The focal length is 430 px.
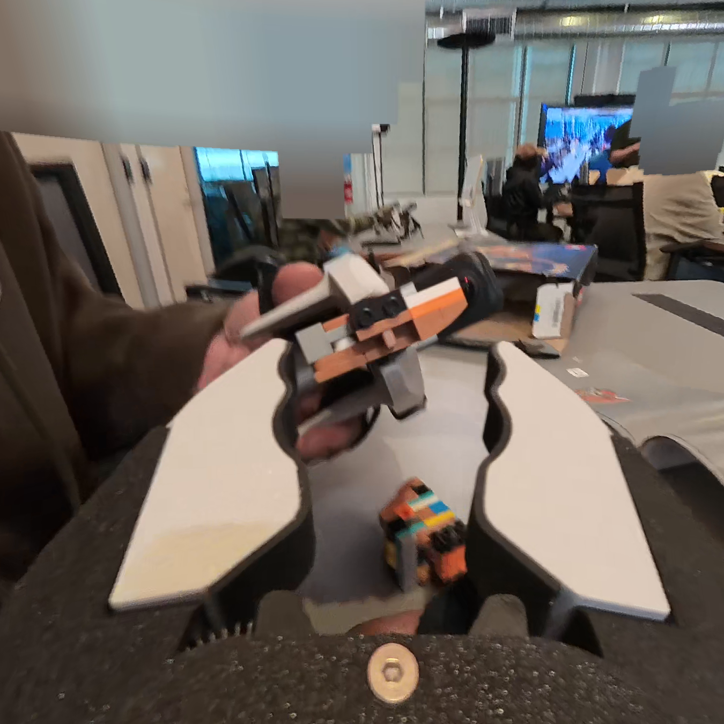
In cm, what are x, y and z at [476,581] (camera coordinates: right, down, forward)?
(2.1, 3.9, 7.6)

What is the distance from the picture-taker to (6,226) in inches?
11.81

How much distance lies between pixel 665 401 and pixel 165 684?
385mm

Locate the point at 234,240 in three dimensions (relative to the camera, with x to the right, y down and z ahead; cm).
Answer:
(-136.2, -132.1, 485.5)

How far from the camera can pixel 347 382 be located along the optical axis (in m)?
0.21

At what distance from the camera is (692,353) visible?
0.45 metres

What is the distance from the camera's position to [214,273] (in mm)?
582

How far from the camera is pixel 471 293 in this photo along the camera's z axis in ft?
0.86

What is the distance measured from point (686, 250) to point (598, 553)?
2.55 m

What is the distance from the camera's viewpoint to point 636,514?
7.0 cm

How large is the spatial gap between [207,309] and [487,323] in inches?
14.67

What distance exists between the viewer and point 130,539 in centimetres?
7.0

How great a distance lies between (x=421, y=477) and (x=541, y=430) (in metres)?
0.21

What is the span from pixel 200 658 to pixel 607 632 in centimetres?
5.2

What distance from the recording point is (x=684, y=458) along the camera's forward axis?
0.898 feet

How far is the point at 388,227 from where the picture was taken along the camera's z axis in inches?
87.80

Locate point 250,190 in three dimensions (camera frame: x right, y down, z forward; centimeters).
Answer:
(-52.9, -83.0, 216.1)

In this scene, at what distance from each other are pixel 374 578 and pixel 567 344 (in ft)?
1.28
